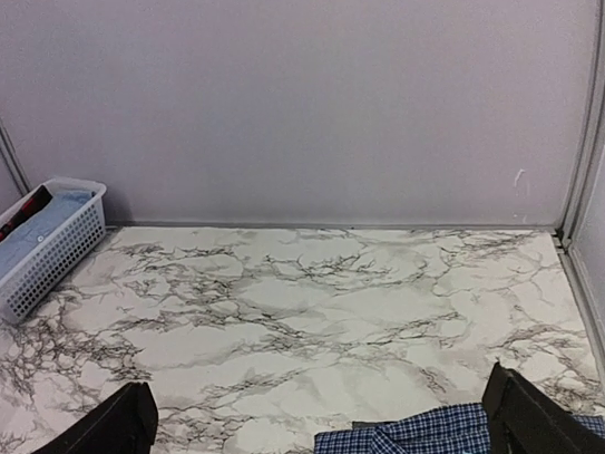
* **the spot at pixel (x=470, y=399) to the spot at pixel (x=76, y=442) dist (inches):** 16.0
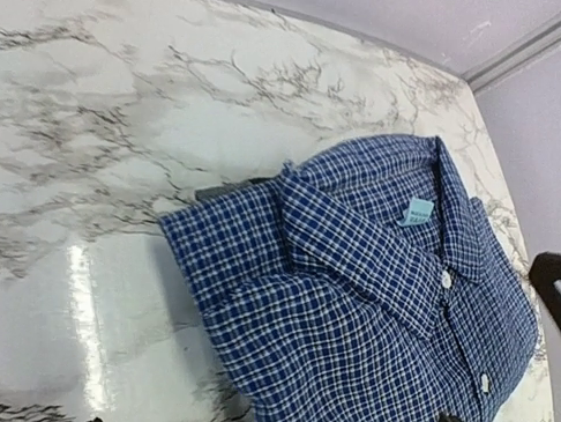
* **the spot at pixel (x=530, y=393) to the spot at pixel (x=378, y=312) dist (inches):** 14.5
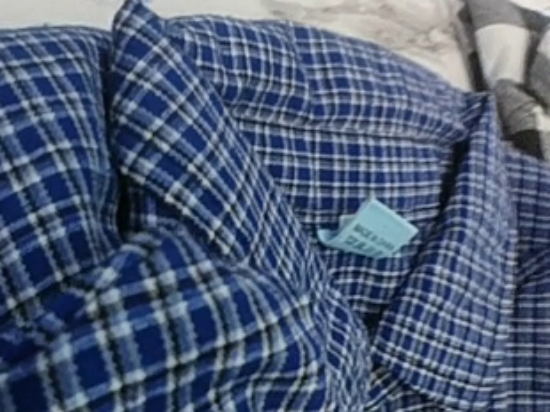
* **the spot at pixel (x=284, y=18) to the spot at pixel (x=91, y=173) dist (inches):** 8.8
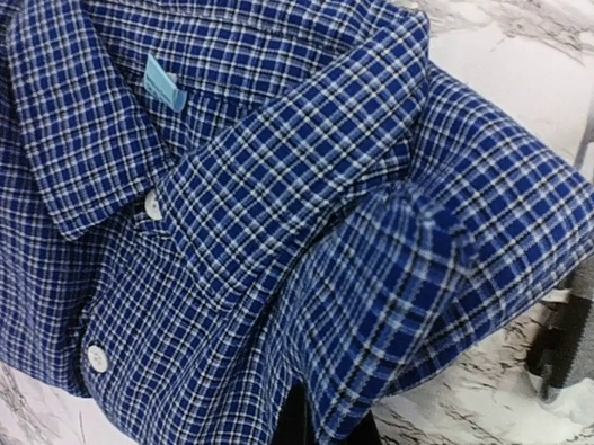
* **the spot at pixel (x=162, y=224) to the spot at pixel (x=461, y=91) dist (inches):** 4.5
